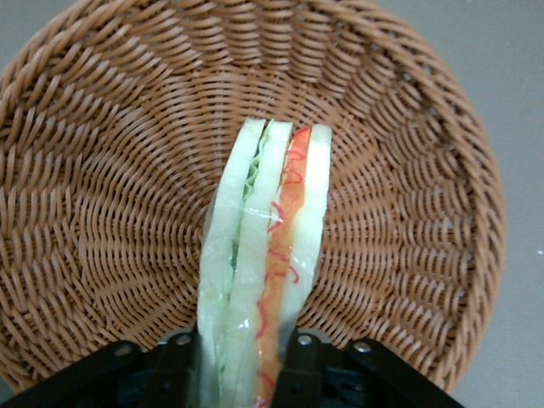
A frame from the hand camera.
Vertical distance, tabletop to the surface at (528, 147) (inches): 0.0
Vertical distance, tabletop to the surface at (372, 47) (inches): 1.8
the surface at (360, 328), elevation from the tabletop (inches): 0.6
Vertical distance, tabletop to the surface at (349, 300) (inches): 0.6
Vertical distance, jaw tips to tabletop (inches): 2.7
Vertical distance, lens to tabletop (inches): 8.8
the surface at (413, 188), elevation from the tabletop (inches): 0.9
